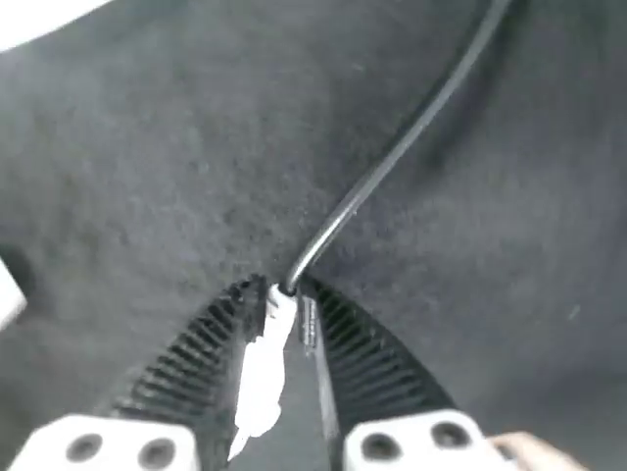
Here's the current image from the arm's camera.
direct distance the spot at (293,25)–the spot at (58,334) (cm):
15.2
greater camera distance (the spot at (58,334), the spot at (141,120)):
spot at (58,334)
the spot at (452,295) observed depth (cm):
16.4
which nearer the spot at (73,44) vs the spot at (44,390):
spot at (73,44)
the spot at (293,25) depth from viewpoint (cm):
12.5
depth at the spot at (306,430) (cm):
20.2
